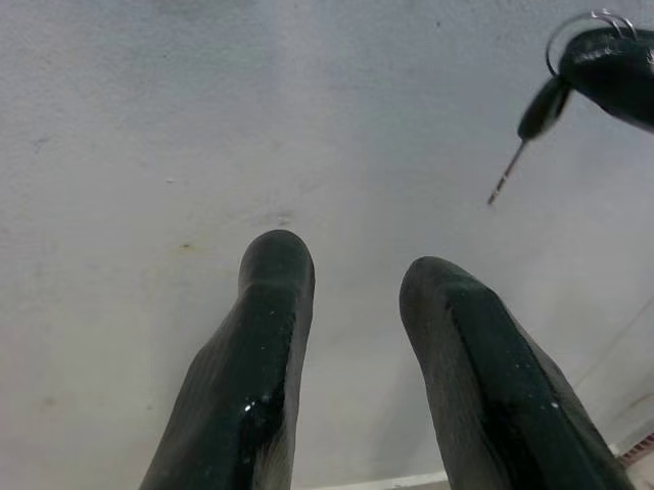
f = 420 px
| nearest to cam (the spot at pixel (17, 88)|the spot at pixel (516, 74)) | The spot at pixel (17, 88) |
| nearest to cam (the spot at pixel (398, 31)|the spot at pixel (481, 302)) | The spot at pixel (481, 302) |
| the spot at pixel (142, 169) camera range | 10.9 inches |
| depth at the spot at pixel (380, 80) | 10.5 inches |
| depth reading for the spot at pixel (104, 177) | 10.8 inches |
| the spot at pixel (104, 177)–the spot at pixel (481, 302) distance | 10.8 inches |
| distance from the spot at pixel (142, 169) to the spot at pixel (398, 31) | 7.4 inches |
